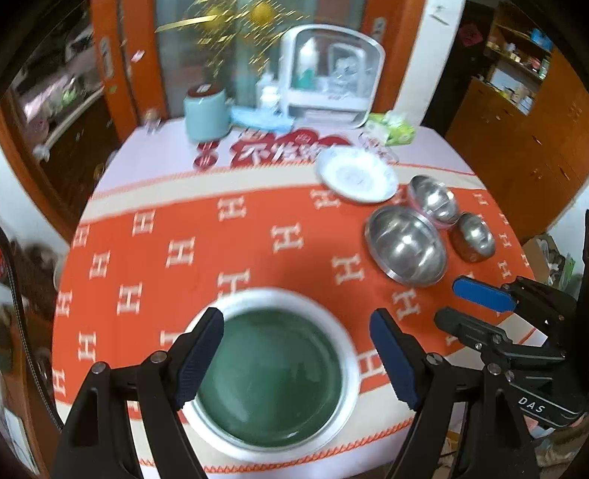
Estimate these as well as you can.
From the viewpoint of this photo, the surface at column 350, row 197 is 16.3 inches away.
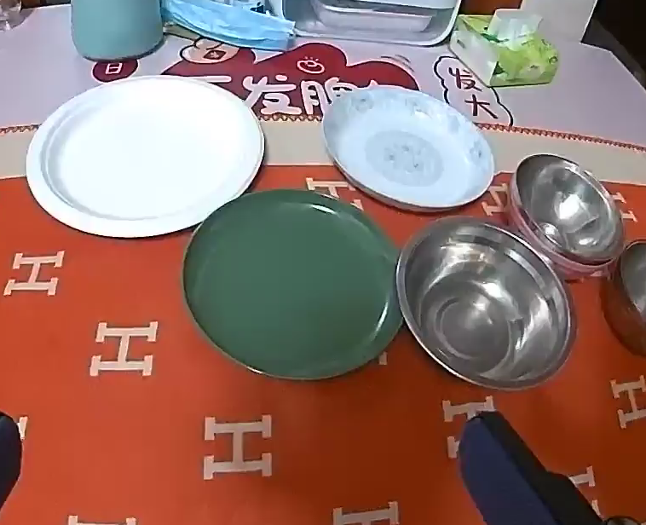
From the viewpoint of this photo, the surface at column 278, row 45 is 24.4 inches away.
